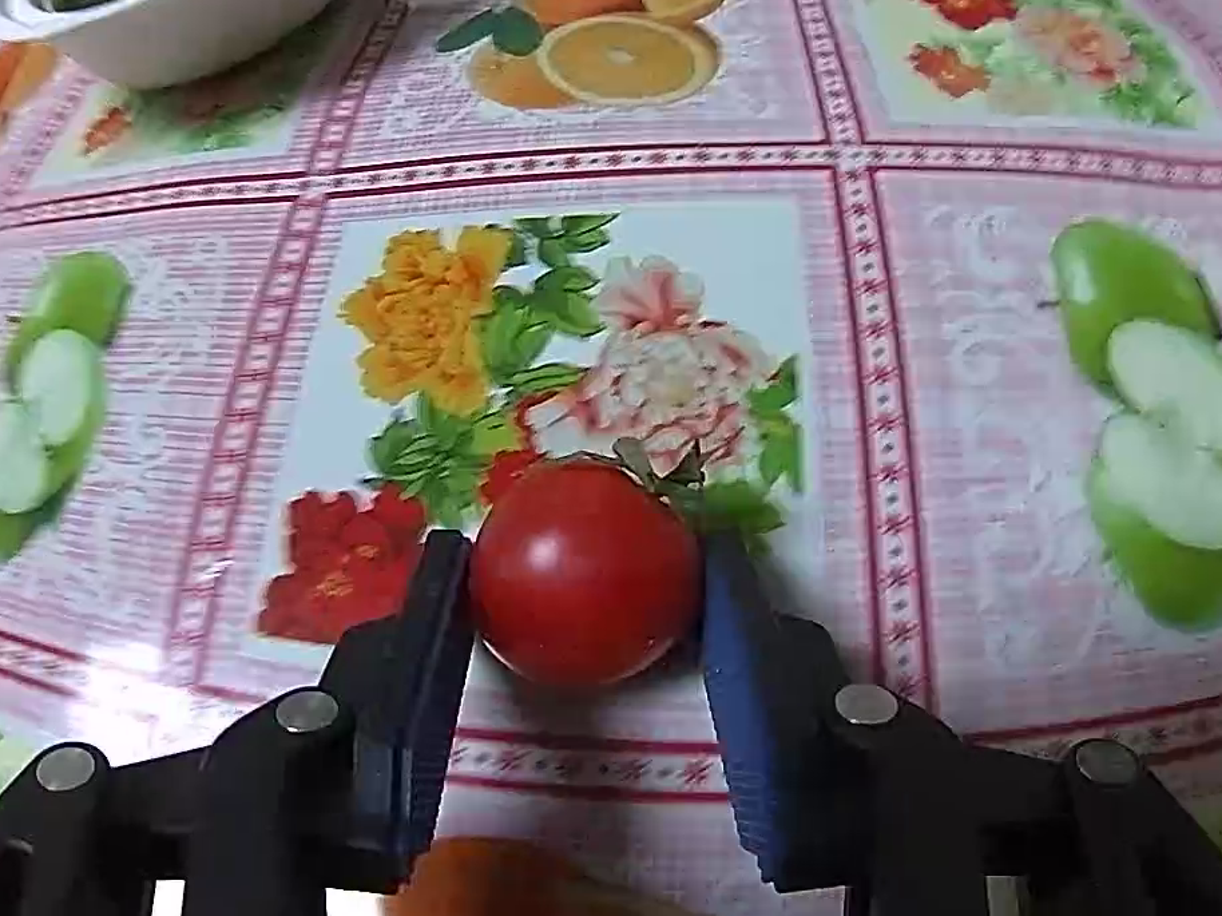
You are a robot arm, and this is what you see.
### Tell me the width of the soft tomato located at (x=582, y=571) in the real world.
31 millimetres

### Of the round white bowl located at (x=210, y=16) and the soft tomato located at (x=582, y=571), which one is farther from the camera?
the round white bowl

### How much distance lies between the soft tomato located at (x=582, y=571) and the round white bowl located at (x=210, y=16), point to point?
176 millimetres

